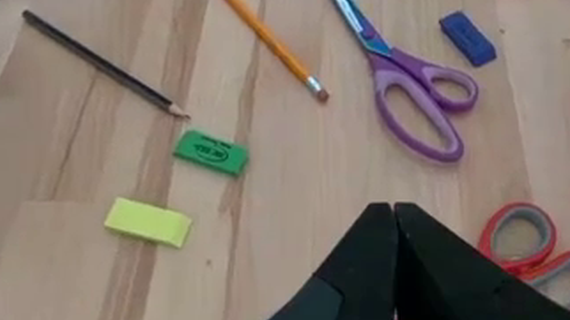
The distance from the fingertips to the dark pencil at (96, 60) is 36.7cm.
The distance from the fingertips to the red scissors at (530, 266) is 25.7cm.
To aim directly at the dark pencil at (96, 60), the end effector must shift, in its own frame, down.
